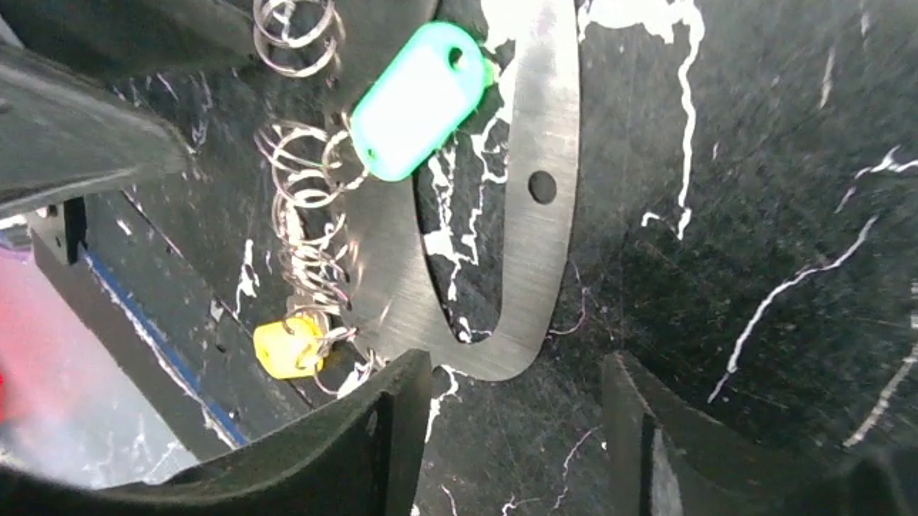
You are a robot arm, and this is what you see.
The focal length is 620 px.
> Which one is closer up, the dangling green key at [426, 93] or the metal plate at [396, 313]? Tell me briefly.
The dangling green key.
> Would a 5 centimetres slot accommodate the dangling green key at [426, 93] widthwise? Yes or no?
yes
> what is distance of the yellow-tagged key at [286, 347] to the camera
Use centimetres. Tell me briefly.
23.4 centimetres from the camera.
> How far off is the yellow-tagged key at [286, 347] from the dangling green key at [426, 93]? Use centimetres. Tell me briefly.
~12.9 centimetres
